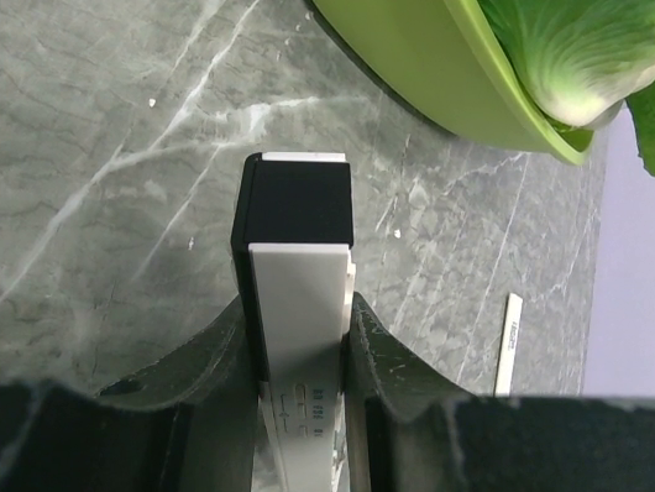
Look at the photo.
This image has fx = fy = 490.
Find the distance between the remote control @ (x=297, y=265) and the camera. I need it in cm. 9.2 centimeters
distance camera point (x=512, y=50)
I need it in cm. 18.8 centimeters
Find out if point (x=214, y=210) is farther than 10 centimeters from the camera yes
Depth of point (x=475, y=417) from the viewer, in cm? 3.4 centimeters
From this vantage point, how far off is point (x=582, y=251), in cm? 68.0 centimeters
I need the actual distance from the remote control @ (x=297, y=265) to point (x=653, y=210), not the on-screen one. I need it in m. 0.856 meters
